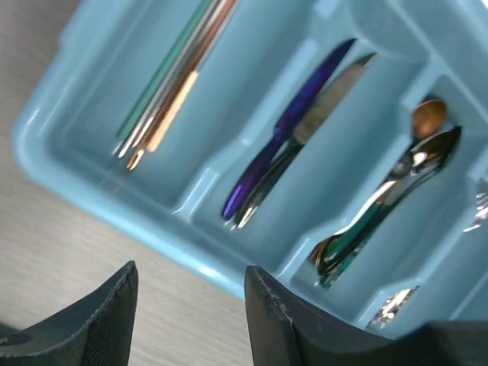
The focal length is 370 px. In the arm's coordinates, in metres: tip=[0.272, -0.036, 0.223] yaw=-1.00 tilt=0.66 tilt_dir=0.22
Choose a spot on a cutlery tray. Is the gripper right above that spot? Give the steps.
Cutlery tray: at (436, 46)
Going straight down, the gripper lands at: (146, 199)
Error right in the picture ≈ 0.255 m
Error up in the picture ≈ 0.126 m
Picture right, in the arm's axes = (cos(yaw), sin(yaw)) = (cos(-1.00), sin(-1.00)) = (0.540, -0.841)
Picture up, in the arm's axes = (-sin(yaw), cos(yaw)) = (0.841, 0.540)
Move = error right × picture right + error up × picture up = 0.255 × (0.540, -0.841) + 0.126 × (0.841, 0.540) = (0.244, -0.146) m
New position = tip + move = (0.272, -0.036) + (0.244, -0.146) = (0.516, -0.182) m
Length of the move = √(0.244² + (-0.146)²) = 0.284 m
Lined up (within 0.02 m)? 0.284 ≥ 0.02, so no
